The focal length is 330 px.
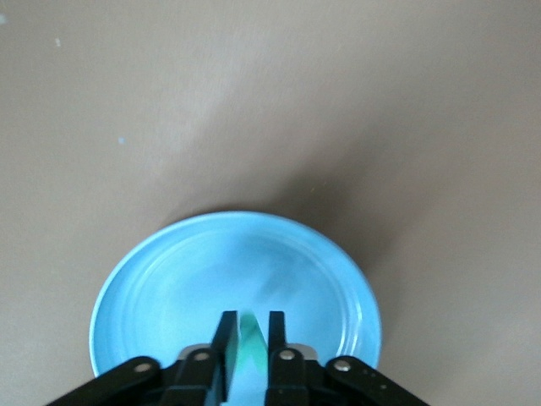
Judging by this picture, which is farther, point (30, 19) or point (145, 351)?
point (145, 351)

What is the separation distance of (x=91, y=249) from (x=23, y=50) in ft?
0.430

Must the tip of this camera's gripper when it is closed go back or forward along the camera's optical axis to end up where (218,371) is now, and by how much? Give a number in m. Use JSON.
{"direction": "back", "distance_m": 0.047}

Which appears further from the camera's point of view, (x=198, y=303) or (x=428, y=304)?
(x=428, y=304)

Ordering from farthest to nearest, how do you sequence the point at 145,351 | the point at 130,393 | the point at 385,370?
the point at 385,370 > the point at 145,351 > the point at 130,393

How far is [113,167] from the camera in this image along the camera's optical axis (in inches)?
8.51

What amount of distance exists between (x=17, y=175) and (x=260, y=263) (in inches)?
6.73

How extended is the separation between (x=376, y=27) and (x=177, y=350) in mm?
261

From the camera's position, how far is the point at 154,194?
0.221m

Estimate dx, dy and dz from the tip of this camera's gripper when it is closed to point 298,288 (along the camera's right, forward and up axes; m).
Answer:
(0.029, 0.068, 0.005)

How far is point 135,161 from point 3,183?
88 mm

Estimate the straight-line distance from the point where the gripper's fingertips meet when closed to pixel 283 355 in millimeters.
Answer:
50

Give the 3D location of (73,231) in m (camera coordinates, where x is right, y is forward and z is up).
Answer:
(-0.137, 0.224, -0.017)

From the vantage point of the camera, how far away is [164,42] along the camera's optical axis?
201 millimetres

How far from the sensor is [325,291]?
0.232 meters

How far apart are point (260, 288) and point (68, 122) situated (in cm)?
16.7

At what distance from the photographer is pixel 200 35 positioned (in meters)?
0.202

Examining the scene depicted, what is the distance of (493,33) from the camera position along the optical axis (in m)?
0.212

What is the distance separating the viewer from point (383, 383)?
0.100 metres

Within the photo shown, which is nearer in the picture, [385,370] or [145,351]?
[145,351]

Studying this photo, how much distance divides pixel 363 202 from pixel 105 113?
0.182 meters

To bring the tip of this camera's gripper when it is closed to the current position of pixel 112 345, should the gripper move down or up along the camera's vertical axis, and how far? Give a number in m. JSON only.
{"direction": "down", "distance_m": 0.035}

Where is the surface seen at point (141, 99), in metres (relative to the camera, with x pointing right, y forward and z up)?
(-0.084, 0.208, 0.068)

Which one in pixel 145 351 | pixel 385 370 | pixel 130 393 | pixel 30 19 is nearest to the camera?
pixel 130 393

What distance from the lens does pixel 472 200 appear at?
23.7cm

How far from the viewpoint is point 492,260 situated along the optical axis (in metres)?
0.248

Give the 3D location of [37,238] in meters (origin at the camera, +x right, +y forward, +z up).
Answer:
(-0.162, 0.224, -0.022)
